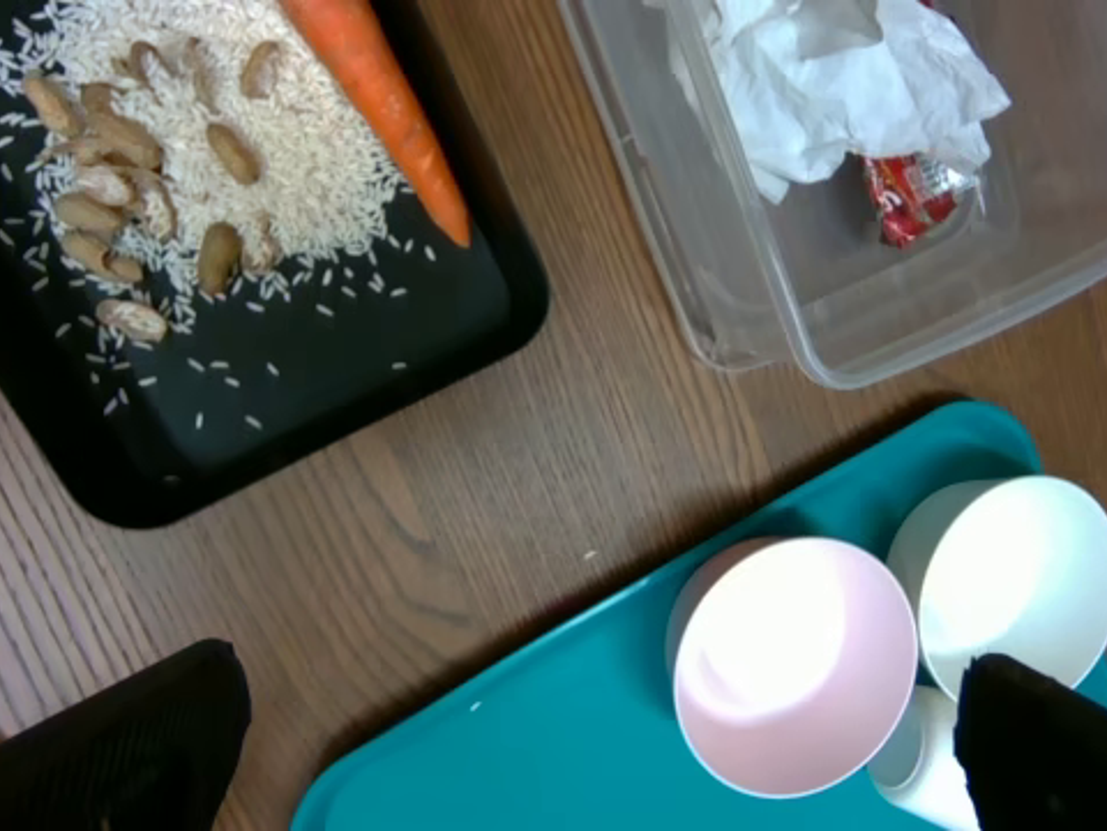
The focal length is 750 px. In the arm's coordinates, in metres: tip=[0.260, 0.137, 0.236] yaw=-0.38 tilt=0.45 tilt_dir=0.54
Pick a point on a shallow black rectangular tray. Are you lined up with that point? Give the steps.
Shallow black rectangular tray: pixel (148, 465)
Where the gripper would land: (446, 436)
Error right in the picture ~ -0.118 m
Error up in the picture ~ -0.009 m
Picture right, in the arm's axes = (cos(yaw), sin(yaw)) = (cos(-0.38), sin(-0.38)) = (0.929, -0.371)
Picture up, in the arm's axes = (-sin(yaw), cos(yaw)) = (0.371, 0.929)
Move = error right * picture right + error up * picture up = -0.118 * (0.929, -0.371) + (-0.009) * (0.371, 0.929) = (-0.113, 0.035) m
New position = tip + move = (0.260, 0.137) + (-0.113, 0.035) = (0.147, 0.172) m
Length of the move = sqrt((-0.113)**2 + 0.035**2) = 0.118 m
Lined up (within 0.02 m)? 0.118 >= 0.02, so no
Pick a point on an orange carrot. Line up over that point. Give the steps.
Orange carrot: pixel (337, 45)
Where the gripper would land: (446, 436)
Error right in the picture ~ -0.041 m
Error up in the picture ~ 0.151 m
Picture right, in the arm's axes = (cos(yaw), sin(yaw)) = (cos(-0.38), sin(-0.38)) = (0.929, -0.371)
Picture up, in the arm's axes = (-sin(yaw), cos(yaw)) = (0.371, 0.929)
Move = error right * picture right + error up * picture up = -0.041 * (0.929, -0.371) + 0.151 * (0.371, 0.929) = (0.018, 0.155) m
New position = tip + move = (0.260, 0.137) + (0.018, 0.155) = (0.278, 0.292) m
Length of the move = sqrt(0.018**2 + 0.155**2) = 0.156 m
Already lined up (within 0.02 m)? 0.156 >= 0.02, so no
